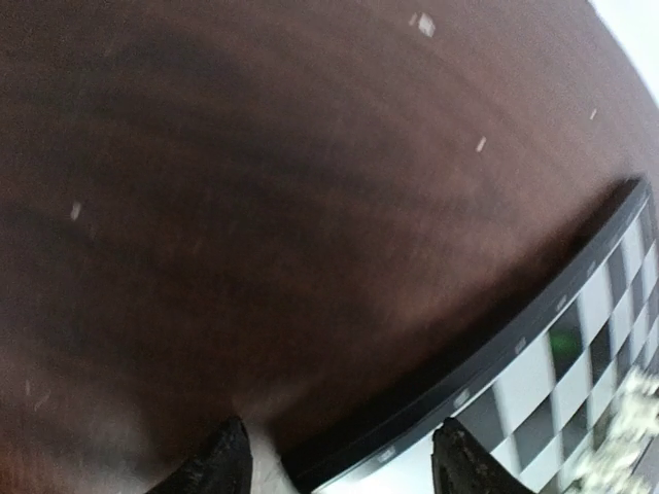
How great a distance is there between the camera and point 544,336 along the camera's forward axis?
129mm

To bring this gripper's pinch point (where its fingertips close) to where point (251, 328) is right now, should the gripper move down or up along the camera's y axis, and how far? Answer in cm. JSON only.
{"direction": "up", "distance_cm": 3.2}

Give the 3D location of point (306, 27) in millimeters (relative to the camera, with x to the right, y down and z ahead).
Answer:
(-11, -78, 100)

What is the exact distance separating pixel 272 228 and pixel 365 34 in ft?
0.26

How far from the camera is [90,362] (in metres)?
0.08

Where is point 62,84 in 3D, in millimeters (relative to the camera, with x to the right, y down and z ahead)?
(-82, -51, 72)

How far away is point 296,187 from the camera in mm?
101

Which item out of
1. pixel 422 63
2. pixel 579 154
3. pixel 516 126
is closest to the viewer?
pixel 422 63

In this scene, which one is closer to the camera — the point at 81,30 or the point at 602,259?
the point at 81,30

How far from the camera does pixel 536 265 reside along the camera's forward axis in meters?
0.14

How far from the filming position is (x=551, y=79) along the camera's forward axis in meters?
0.15

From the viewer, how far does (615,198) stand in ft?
0.60

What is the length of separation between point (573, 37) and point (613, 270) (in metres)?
0.16

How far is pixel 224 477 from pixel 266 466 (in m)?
0.03

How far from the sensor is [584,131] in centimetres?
16.6

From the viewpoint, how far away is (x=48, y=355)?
74 millimetres

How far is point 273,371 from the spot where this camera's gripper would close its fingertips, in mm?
29

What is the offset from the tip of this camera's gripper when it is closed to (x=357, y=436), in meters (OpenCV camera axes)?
(0.005, 0.007, 0.012)

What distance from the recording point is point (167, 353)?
0.09 metres

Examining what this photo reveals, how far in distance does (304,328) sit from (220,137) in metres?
0.06

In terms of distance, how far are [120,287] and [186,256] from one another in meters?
0.02

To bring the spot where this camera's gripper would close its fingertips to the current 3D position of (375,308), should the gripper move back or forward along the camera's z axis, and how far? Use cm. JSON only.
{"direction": "forward", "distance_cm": 1.9}

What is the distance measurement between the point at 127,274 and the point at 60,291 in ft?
0.07

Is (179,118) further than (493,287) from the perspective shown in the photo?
No

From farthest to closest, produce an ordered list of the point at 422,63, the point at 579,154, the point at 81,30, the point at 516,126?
1. the point at 579,154
2. the point at 516,126
3. the point at 422,63
4. the point at 81,30

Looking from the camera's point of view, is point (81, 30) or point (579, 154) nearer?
point (81, 30)

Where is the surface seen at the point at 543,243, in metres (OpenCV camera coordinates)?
(0.098, -0.007, 0.147)
